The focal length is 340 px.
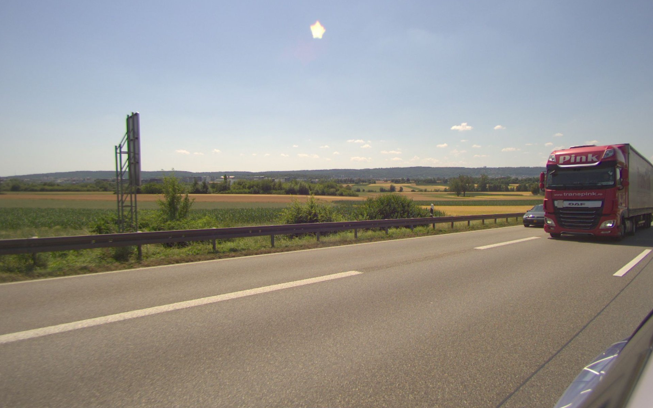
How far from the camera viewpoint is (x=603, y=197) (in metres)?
13.4

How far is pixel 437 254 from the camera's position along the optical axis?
965 centimetres

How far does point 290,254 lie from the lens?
31.6 ft

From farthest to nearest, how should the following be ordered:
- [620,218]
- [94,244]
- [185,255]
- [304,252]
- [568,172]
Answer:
1. [568,172]
2. [620,218]
3. [304,252]
4. [185,255]
5. [94,244]

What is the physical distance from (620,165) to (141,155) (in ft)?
55.9

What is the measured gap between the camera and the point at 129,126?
9.91 metres

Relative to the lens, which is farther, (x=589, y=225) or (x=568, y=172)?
(x=568, y=172)

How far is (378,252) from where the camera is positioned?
10.1 m

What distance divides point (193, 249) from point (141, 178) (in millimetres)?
2418

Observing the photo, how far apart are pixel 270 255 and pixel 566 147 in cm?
1347

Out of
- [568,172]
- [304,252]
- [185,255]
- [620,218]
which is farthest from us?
[568,172]

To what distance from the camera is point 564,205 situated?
1428 centimetres

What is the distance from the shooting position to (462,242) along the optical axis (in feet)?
40.8

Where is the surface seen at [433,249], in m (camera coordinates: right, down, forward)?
(3.43, 1.38, 10.88)

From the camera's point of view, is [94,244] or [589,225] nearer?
[94,244]

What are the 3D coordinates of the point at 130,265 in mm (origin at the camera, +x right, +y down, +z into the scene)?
(-4516, 1358, 7786)

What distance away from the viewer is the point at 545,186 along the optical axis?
1517 cm

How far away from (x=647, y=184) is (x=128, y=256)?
967 inches

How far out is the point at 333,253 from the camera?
32.0ft

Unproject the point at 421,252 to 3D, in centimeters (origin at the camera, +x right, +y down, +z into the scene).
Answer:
(285, 139, 1014)

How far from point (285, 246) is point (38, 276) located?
5.98 m

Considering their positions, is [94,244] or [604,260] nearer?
[94,244]

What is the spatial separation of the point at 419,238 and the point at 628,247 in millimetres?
6641
